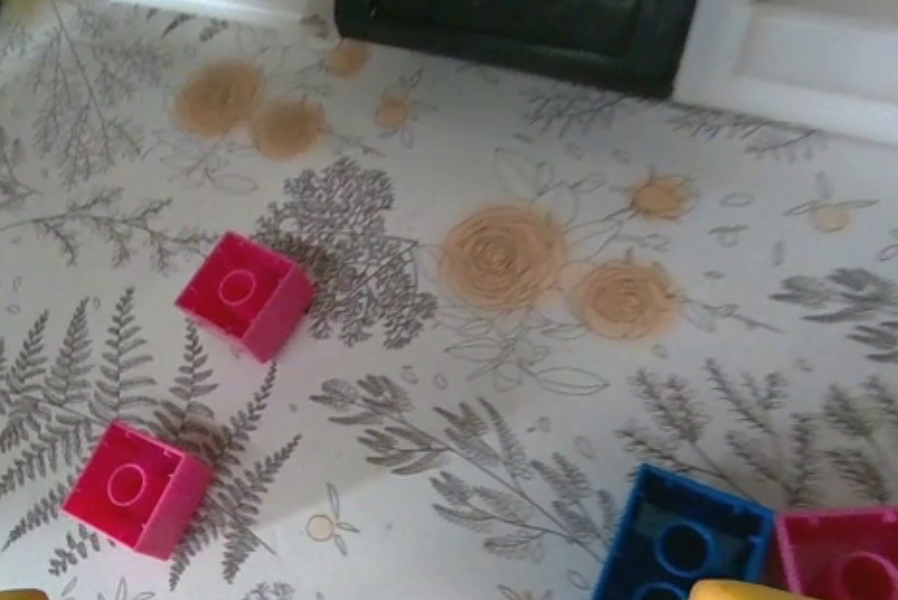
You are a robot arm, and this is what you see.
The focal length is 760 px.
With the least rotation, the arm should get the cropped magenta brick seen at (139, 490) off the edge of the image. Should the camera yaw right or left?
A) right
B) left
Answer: A
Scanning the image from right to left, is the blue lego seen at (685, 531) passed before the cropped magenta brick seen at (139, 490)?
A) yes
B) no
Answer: A
